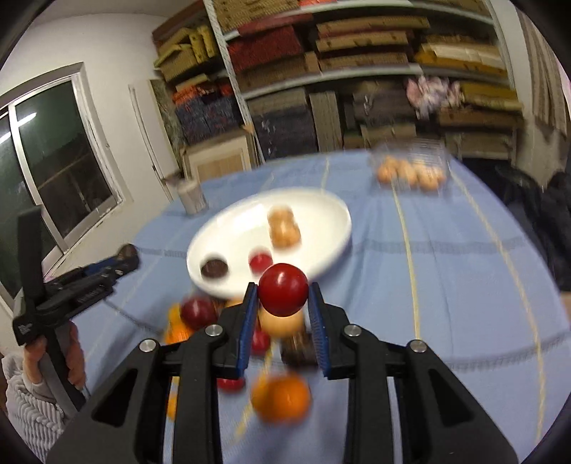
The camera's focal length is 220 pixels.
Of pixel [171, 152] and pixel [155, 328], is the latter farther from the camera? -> no
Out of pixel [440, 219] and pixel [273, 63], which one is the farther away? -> pixel [273, 63]
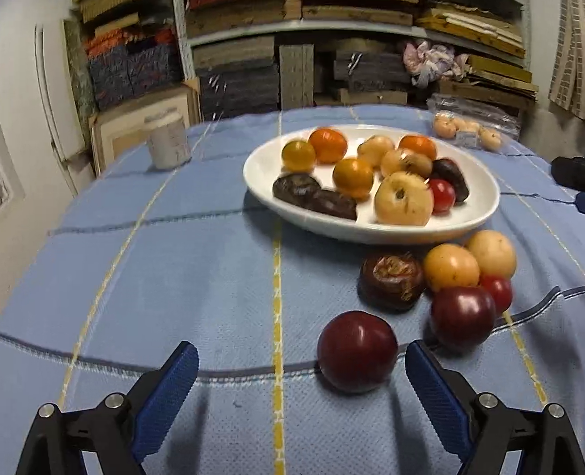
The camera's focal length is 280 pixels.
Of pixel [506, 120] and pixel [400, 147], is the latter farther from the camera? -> no
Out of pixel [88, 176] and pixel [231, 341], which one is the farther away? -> pixel [88, 176]
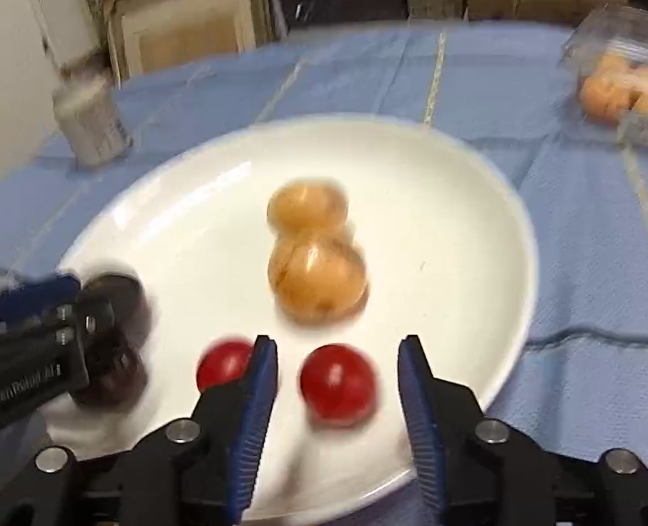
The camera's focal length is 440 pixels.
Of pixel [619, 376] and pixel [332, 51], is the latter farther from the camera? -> yes
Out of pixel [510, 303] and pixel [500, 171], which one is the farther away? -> pixel [500, 171]
